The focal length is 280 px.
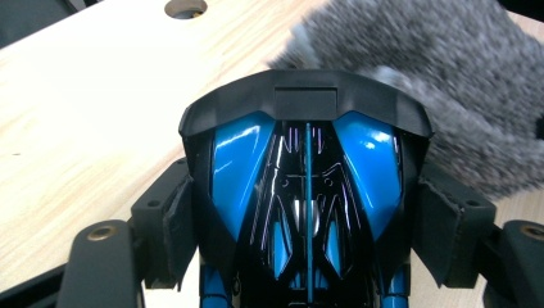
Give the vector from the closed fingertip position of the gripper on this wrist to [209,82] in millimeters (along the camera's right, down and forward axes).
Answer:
(-68, -75, 148)

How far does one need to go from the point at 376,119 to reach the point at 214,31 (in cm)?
27.6

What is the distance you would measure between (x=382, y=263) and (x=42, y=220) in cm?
21.7

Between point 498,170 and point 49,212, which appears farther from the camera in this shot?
point 49,212

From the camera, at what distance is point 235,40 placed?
296mm

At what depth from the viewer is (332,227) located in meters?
0.075

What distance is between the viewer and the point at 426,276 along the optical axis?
178mm

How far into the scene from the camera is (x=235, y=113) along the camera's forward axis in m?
0.073

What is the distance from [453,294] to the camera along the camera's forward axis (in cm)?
17.3

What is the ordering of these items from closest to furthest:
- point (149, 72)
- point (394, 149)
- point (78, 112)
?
point (394, 149), point (78, 112), point (149, 72)

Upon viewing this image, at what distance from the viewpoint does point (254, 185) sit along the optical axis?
7.5cm

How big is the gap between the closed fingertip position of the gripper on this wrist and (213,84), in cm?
17.7

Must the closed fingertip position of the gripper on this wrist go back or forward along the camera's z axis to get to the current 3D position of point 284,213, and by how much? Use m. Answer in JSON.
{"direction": "back", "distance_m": 0.038}

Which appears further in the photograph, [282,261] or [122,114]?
[122,114]

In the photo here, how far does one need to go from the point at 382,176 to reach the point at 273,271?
0.130 ft

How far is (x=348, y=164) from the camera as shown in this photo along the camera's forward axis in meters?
0.074

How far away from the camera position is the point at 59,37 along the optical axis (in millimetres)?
289

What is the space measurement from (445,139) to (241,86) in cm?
7.0

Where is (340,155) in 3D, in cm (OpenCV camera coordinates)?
(1.8, 0.0, 7.5)

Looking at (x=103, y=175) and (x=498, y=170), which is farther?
(x=103, y=175)

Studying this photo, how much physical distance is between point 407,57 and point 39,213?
0.239 m

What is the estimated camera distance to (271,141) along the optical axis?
76 millimetres

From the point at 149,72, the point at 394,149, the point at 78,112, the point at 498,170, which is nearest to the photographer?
the point at 394,149

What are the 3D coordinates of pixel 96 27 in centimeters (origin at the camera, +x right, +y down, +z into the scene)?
(-19.1, -13.8, 30.0)

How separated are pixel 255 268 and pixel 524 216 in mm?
229

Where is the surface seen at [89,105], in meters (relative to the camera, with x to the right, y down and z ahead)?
(-0.160, -0.042, 0.241)

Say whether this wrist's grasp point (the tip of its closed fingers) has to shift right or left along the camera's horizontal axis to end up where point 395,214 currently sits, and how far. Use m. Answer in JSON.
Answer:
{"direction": "right", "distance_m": 0.024}
